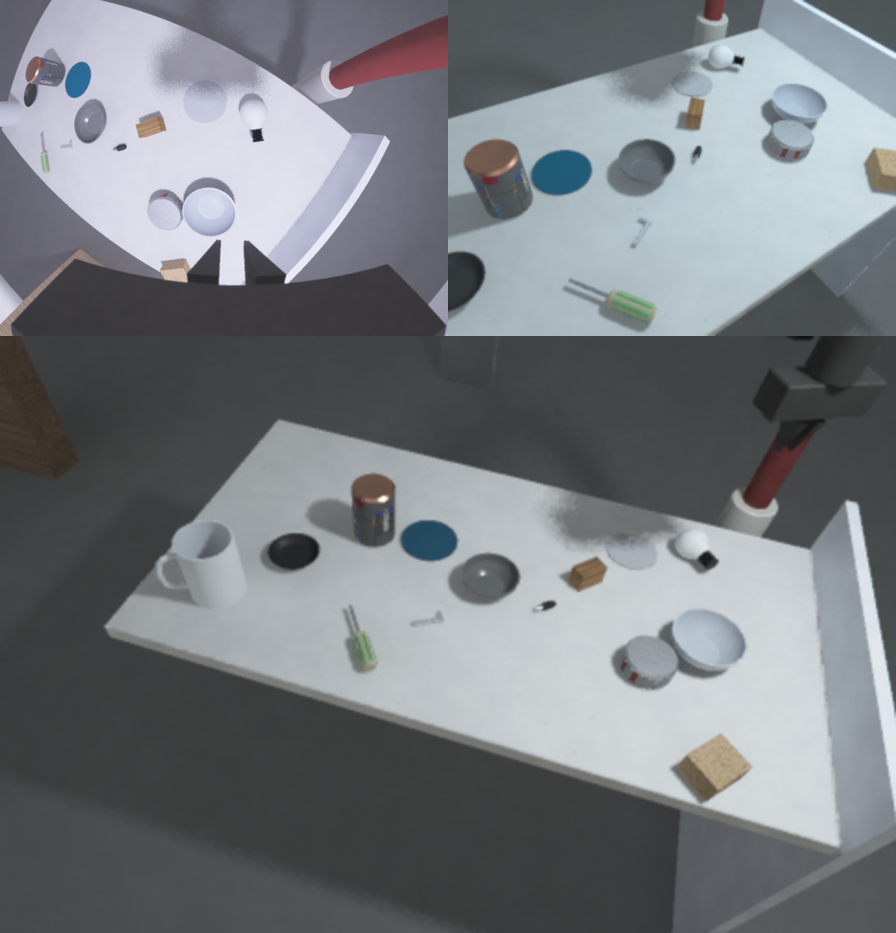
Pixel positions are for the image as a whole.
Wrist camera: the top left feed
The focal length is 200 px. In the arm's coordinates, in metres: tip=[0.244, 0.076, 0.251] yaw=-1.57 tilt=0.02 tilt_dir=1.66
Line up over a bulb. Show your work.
Bulb: pixel (254, 117)
Going straight down, the gripper lands at: (232, 163)
Gap right in the image ≈ 0.038 m
Gap up in the image ≈ 0.098 m
Image right, in the arm's axes = (cos(yaw), sin(yaw)) = (cos(-1.57), sin(-1.57)) = (0.001, -1.000)
Image up, in the arm's axes = (-sin(yaw), cos(yaw)) = (1.000, 0.001)
Move = gap right × image right + gap up × image up = 0.038 × (0.001, -1.000) + 0.098 × (1.000, 0.001) = (0.098, -0.038) m
Goal = tip + move = (0.244, 0.076) + (0.098, -0.038) = (0.342, 0.038) m
Distance to move = √(0.098² + (-0.038)²) = 0.105 m
Already lined up (within 0.02 m)? 0.105 ≥ 0.02, so no
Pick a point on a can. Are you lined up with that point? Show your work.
Can: pixel (166, 211)
Going straight down, the gripper lands at: (232, 163)
Gap right in the image ≈ -0.142 m
Gap up in the image ≈ -0.109 m
Image right, in the arm's axes = (cos(yaw), sin(yaw)) = (cos(-1.57), sin(-1.57)) = (0.001, -1.000)
Image up, in the arm's axes = (-sin(yaw), cos(yaw)) = (1.000, 0.001)
Move = gap right × image right + gap up × image up = -0.142 × (0.001, -1.000) + (-0.109) × (1.000, 0.001) = (-0.109, 0.142) m
Goal = tip + move = (0.244, 0.076) + (-0.109, 0.142) = (0.135, 0.218) m
Distance to move = √((-0.109)² + 0.142²) = 0.179 m
Lined up (within 0.02 m)? 0.179 ≥ 0.02, so no
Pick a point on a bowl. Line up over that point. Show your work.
Bowl: pixel (209, 212)
Going straight down, the gripper lands at: (232, 163)
Gap right in the image ≈ -0.048 m
Gap up in the image ≈ -0.117 m
Image right, in the arm's axes = (cos(yaw), sin(yaw)) = (cos(-1.57), sin(-1.57)) = (0.001, -1.000)
Image up, in the arm's axes = (-sin(yaw), cos(yaw)) = (1.000, 0.001)
Move = gap right × image right + gap up × image up = -0.048 × (0.001, -1.000) + (-0.117) × (1.000, 0.001) = (-0.117, 0.048) m
Goal = tip + move = (0.244, 0.076) + (-0.117, 0.048) = (0.127, 0.124) m
Distance to move = √((-0.117)² + 0.048²) = 0.126 m
Already lined up (within 0.02 m)? 0.126 ≥ 0.02, so no
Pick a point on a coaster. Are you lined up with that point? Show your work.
Coaster: pixel (205, 101)
Going straight down, the gripper lands at: (232, 163)
Gap right in the image ≈ -0.061 m
Gap up in the image ≈ 0.131 m
Image right, in the arm's axes = (cos(yaw), sin(yaw)) = (cos(-1.57), sin(-1.57)) = (0.001, -1.000)
Image up, in the arm's axes = (-sin(yaw), cos(yaw)) = (1.000, 0.001)
Move = gap right × image right + gap up × image up = -0.061 × (0.001, -1.000) + 0.131 × (1.000, 0.001) = (0.131, 0.061) m
Goal = tip + move = (0.244, 0.076) + (0.131, 0.061) = (0.375, 0.137) m
Distance to move = √(0.131² + 0.061²) = 0.145 m
Lined up (within 0.02 m)? 0.145 ≥ 0.02, so no
